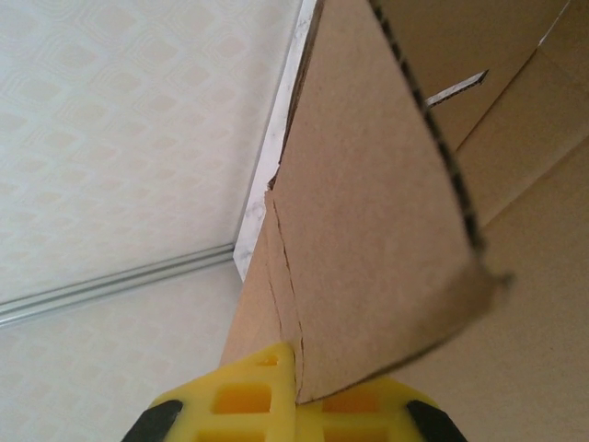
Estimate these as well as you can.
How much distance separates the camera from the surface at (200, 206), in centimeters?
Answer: 61.7 cm
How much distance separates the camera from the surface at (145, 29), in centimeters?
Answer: 31.5 cm
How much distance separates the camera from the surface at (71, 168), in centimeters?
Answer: 41.5 cm
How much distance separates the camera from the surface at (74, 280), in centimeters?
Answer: 64.7 cm
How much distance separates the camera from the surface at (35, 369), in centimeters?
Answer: 60.7 cm
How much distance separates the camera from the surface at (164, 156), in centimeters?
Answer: 46.7 cm
